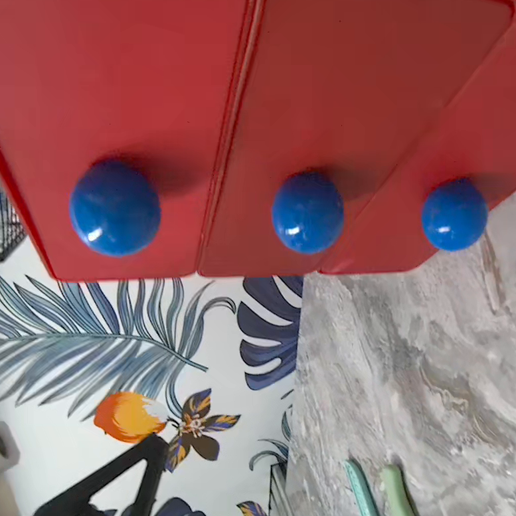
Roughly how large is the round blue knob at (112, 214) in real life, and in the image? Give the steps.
Actual span: about 3.0 cm
Endpoints: (89, 246), (142, 175)
Apparent span = sqrt((142 - 89)^2 + (246 - 175)^2) = 89 px
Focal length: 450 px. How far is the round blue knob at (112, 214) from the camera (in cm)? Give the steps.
Depth = focal length * actual span / apparent span = 450 * 3.0 / 89 = 15.2 cm
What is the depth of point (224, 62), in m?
0.12
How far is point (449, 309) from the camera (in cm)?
27.9
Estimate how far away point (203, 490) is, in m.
0.65
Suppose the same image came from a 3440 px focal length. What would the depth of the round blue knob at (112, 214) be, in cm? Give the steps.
Depth = focal length * actual span / apparent span = 3440 * 3.0 / 89 = 116.0 cm
